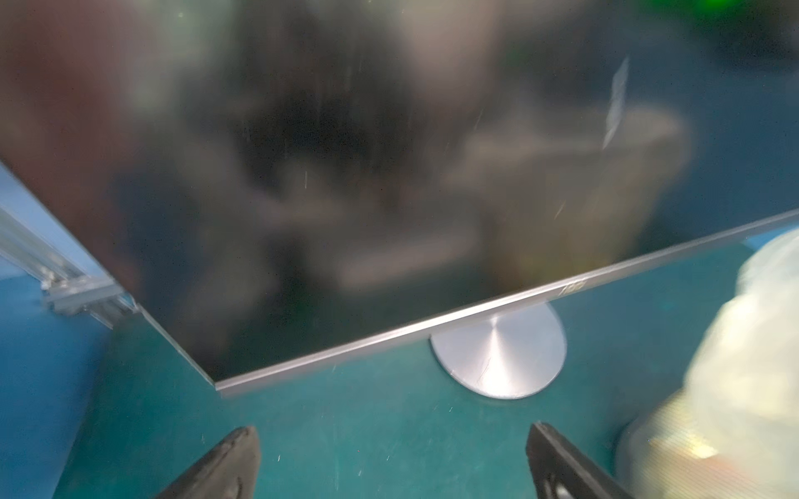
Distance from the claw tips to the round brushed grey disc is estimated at 338 millimetres.
